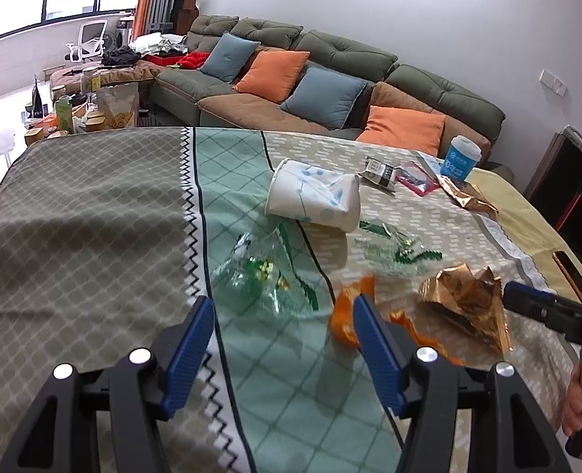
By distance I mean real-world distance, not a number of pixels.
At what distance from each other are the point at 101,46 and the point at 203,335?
418.5 centimetres

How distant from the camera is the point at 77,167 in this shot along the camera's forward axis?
214mm

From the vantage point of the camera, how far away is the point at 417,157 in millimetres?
437

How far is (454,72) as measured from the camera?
1266mm

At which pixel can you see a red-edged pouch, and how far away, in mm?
(416, 177), 378 mm

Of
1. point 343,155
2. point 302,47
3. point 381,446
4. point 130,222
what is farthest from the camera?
point 302,47

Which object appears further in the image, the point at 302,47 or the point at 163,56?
the point at 163,56

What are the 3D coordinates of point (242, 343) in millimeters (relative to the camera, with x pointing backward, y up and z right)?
(-148, -59, -27)

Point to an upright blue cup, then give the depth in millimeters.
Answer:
[462, 160], 395 millimeters

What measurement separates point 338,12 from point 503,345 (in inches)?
86.29

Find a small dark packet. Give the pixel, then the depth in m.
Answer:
[379, 171], 0.341 m

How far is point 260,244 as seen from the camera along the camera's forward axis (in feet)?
0.71

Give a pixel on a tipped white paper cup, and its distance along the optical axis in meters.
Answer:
[312,192], 0.218 meters

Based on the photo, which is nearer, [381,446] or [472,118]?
[381,446]

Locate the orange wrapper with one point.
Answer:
(347, 312)

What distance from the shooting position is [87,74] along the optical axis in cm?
110.6

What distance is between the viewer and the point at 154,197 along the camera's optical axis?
205 millimetres

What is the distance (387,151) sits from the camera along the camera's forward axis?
41.0 cm

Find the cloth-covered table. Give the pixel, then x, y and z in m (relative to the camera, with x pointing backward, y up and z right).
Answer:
[76, 215], at (-0.158, 0.013, -0.151)

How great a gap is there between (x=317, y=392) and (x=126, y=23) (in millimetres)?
4804

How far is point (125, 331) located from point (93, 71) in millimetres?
1794

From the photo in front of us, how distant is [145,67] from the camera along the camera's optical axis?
1.72 m

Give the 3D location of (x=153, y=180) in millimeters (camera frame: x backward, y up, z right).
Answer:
(-222, 48, -118)
